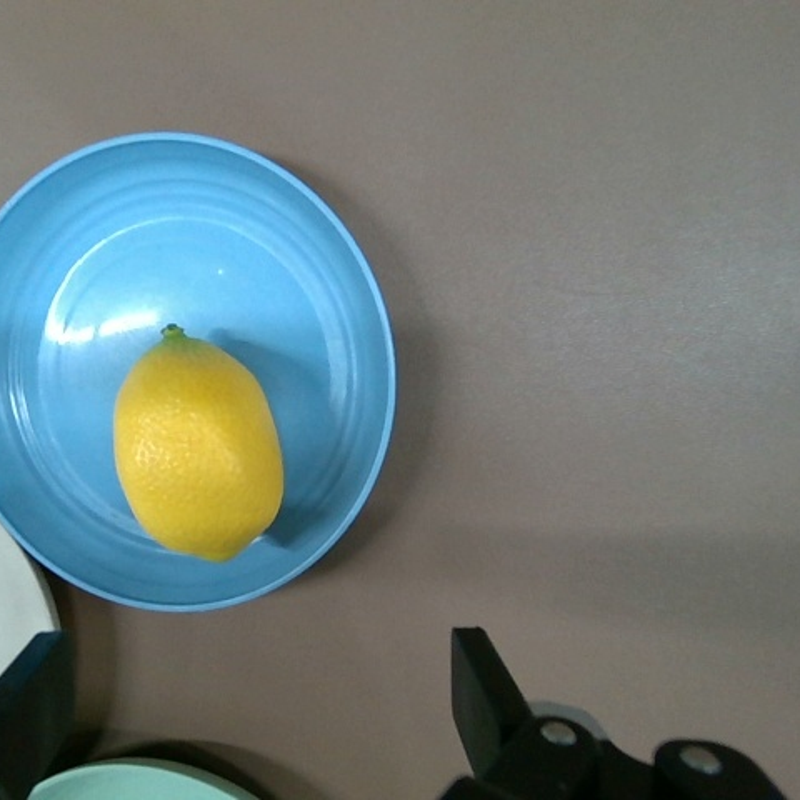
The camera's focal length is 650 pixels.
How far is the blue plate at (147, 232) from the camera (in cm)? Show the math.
True size ≈ 19.6 cm
Edge pixels: (170, 134), (170, 609)
Size in the image = 609 − 134 = 475 px
Distance = focal length × true size / size in the image = 650 × 19.6 / 475 = 26.8 cm
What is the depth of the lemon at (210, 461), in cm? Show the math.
True size ≈ 7.6 cm
Edge pixels: (120, 387), (276, 515)
Size in the image = √((276 − 120)² + (515 − 387)²) = 202 px
Distance = focal length × true size / size in the image = 650 × 7.6 / 202 = 24.5 cm
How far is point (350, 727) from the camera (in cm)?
29.1
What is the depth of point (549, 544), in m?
0.27
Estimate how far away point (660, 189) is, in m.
0.24
